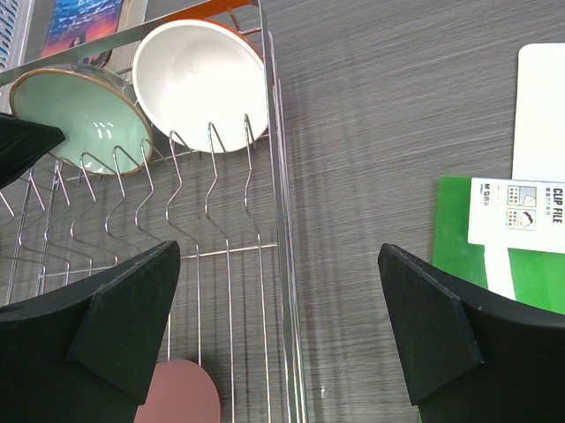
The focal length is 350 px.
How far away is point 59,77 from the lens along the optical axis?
0.918 ft

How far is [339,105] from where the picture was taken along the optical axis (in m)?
0.343

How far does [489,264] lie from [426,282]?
192 mm

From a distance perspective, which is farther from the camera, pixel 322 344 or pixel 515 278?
pixel 322 344

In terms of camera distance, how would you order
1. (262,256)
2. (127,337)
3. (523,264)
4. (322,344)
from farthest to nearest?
1. (262,256)
2. (322,344)
3. (523,264)
4. (127,337)

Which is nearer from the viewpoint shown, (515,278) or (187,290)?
(515,278)

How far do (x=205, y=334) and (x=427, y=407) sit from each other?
0.251 metres

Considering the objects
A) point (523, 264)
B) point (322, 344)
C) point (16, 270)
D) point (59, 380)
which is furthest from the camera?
point (16, 270)

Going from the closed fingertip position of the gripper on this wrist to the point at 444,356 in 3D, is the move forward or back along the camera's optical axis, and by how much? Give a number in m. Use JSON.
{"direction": "back", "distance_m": 0.060}

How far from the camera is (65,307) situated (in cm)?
7.7

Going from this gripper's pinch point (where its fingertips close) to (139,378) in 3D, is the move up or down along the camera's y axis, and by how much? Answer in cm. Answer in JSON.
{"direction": "down", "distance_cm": 3.6}

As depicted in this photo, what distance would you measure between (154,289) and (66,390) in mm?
48

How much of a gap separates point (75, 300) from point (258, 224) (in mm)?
253

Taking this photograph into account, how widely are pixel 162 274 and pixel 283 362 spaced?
0.194 metres

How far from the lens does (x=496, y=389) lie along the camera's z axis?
0.225ft

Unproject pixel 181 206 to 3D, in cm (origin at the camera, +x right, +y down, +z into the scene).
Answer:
(-10.8, -0.5, 36.5)

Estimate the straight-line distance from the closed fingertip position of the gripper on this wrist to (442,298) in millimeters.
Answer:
74

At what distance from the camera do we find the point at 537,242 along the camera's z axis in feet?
0.813

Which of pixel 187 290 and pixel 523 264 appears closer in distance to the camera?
pixel 523 264

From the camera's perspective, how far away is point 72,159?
0.346 meters

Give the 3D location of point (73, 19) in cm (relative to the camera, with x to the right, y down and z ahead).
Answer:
(-29.2, -26.6, 47.5)

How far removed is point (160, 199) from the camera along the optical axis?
0.375 metres

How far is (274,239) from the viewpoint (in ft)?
1.061

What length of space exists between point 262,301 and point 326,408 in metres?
0.099

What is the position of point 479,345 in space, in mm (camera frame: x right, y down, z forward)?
(42, 29, 74)

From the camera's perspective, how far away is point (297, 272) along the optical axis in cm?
30.8

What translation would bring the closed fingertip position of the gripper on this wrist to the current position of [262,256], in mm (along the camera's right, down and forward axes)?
(-17, 25, 173)
